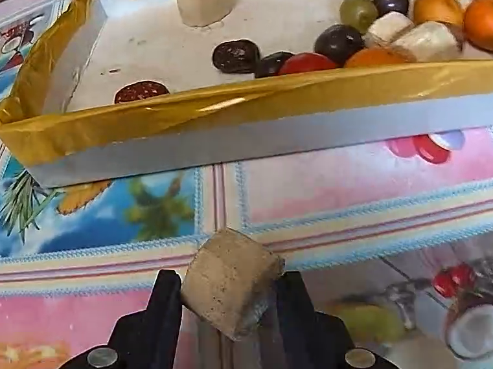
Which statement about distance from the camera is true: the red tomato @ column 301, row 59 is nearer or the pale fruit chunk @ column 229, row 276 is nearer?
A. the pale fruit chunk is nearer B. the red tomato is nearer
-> A
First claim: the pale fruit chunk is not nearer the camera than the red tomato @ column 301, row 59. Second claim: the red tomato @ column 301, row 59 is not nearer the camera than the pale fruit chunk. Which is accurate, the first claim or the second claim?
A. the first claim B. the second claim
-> B
